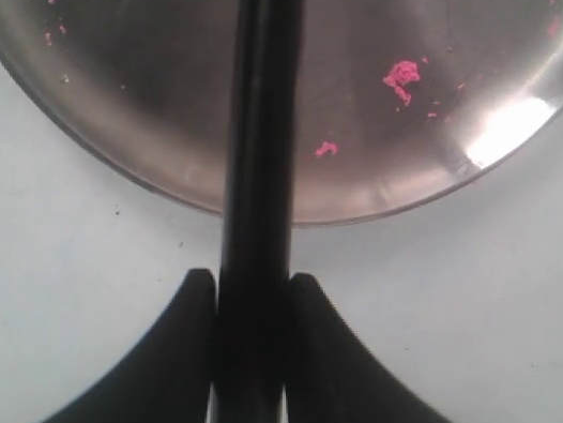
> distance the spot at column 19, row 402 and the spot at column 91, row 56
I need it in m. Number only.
0.165
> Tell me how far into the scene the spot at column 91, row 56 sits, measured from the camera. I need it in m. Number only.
0.197
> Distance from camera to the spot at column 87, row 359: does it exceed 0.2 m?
Yep
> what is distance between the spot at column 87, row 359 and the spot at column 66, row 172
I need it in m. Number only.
0.090
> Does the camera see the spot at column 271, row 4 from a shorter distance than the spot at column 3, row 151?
Yep
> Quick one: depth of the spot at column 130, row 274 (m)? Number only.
0.239
